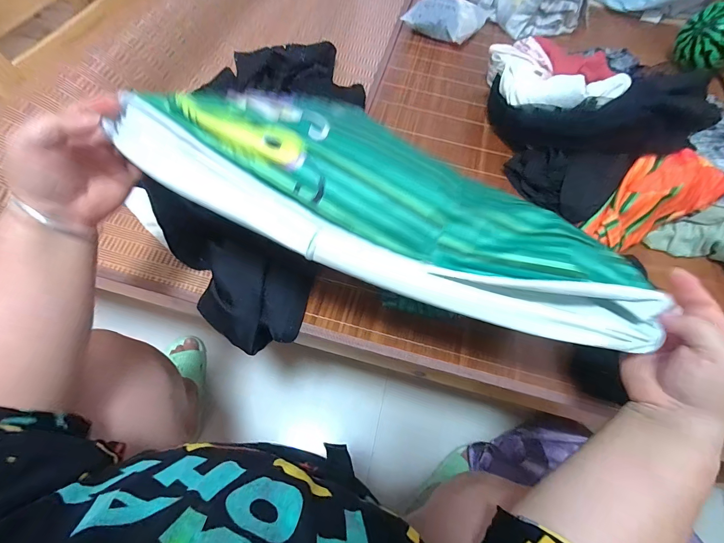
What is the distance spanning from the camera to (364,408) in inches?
31.70

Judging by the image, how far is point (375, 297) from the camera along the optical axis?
18.80 inches

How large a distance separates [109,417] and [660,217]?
0.821 metres

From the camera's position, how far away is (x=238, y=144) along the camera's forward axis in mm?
296

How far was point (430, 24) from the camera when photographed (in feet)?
2.807

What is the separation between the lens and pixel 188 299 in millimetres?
472

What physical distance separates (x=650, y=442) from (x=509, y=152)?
22.21 inches

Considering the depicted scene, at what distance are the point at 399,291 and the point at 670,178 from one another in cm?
52.2

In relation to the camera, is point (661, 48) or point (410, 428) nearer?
point (410, 428)

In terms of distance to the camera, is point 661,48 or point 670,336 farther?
point 661,48

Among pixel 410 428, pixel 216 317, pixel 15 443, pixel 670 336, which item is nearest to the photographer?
pixel 15 443

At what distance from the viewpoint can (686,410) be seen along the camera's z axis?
261mm

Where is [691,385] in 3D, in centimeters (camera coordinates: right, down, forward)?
(25.7, 8.9, 26.2)

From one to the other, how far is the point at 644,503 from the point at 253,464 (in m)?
0.304

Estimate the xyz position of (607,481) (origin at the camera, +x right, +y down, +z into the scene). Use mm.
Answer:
(201, 172, 275)

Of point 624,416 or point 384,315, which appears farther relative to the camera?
point 384,315

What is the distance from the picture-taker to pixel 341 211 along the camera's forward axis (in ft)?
1.013

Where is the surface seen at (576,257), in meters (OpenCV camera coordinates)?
(0.204, -0.013, 0.319)

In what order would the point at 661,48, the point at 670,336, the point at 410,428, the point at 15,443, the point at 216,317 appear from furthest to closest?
the point at 661,48
the point at 410,428
the point at 216,317
the point at 670,336
the point at 15,443

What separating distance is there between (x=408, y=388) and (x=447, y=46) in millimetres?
877

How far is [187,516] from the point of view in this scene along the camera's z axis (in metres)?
0.205

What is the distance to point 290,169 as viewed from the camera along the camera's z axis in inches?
11.71

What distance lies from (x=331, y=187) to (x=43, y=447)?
0.292 meters
